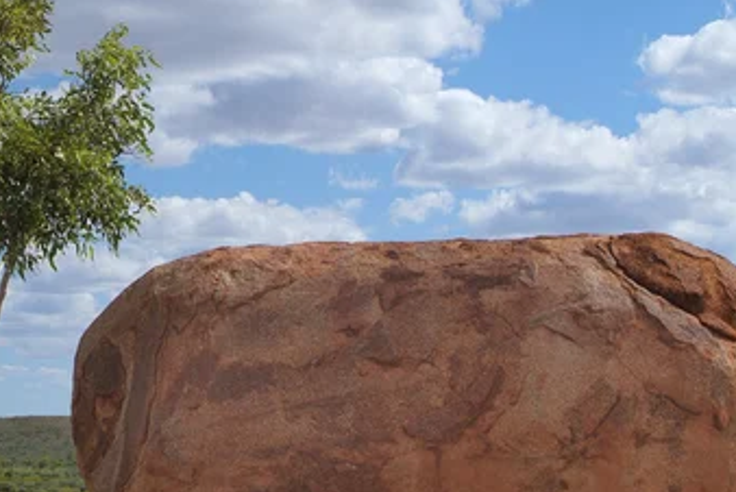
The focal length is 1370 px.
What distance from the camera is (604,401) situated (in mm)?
10549

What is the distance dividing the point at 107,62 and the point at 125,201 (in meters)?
1.69

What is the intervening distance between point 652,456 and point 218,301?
11.8 ft

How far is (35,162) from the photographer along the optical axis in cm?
1578

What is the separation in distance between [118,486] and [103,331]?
1.46m

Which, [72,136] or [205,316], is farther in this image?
[72,136]

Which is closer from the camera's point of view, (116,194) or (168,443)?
(168,443)

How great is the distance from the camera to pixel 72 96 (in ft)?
54.1

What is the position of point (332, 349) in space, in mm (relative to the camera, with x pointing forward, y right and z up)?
(10707, -281, -809)

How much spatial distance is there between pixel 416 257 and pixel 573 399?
1646 mm

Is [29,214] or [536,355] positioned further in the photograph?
[29,214]

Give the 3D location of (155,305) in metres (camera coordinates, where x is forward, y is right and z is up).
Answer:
(11.36, -1.78, -0.50)

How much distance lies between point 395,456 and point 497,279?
5.19ft

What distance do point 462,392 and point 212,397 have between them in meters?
1.95

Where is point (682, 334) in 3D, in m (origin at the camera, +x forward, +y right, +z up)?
(10.86, 2.44, -0.69)

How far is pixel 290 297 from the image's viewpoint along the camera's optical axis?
1093 cm

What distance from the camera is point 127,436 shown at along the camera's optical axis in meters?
11.3

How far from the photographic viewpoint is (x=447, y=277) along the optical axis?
1082 cm

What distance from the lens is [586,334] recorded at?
1063 cm

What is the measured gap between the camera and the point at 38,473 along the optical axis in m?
73.7

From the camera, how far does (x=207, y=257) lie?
11329mm
